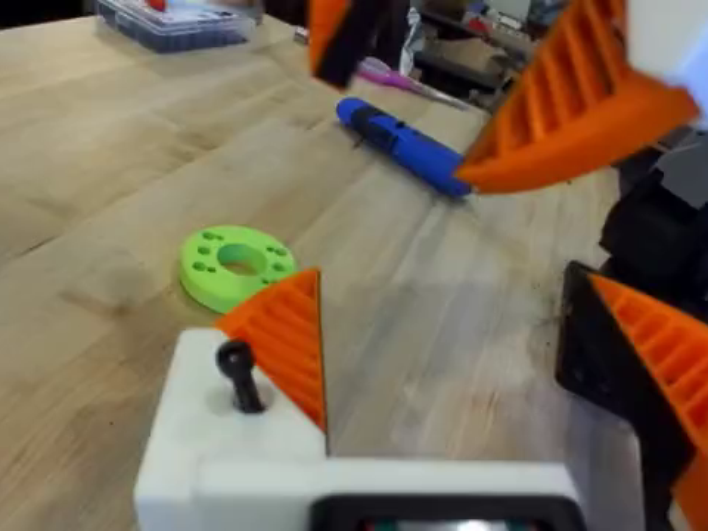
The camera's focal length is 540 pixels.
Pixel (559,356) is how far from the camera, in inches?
17.9 inches
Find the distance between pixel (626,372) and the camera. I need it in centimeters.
16.8 centimeters
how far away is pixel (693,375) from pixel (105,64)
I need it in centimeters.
66.6 centimeters
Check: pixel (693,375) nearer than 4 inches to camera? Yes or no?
no
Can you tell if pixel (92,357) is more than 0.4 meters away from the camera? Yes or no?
no
